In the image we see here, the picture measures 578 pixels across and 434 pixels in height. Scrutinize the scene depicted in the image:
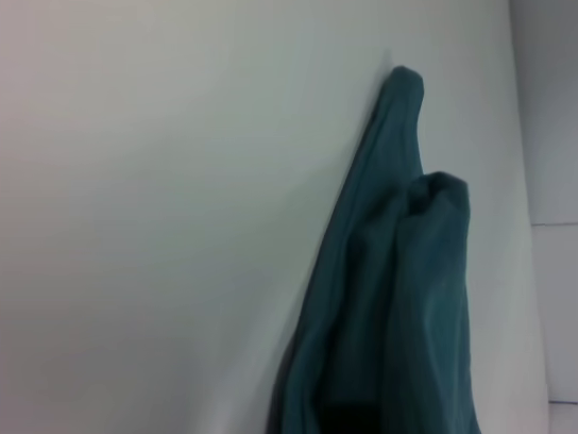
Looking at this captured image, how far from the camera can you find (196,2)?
159 mm

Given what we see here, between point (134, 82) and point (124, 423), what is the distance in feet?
0.226

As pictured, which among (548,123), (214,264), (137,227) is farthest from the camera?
(548,123)

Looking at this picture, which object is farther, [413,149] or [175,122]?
[413,149]

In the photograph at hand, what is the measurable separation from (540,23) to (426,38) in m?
0.507

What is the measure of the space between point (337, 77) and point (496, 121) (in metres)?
0.474

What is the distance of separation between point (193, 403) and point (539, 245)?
94.1cm

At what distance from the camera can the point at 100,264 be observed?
12.2 cm

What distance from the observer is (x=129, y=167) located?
0.131 metres

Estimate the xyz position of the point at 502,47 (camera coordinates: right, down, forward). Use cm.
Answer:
(24.0, -19.1, 75.4)

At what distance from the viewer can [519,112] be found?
89.7cm

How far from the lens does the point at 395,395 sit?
186mm

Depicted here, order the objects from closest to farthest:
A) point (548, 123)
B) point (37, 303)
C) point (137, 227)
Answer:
1. point (37, 303)
2. point (137, 227)
3. point (548, 123)

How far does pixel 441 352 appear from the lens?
0.705ft

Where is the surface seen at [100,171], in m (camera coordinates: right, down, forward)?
(-0.036, -0.009, 0.123)

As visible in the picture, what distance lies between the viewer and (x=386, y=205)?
0.861 feet

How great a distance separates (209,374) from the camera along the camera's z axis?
0.508 feet

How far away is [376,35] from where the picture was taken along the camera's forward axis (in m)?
0.303

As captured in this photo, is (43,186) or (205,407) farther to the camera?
(205,407)

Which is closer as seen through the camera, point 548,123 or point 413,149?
point 413,149

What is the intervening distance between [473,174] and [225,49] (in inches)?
15.63

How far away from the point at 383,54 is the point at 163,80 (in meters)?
0.188

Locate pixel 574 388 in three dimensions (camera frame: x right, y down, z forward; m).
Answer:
(0.490, 0.296, 1.136)
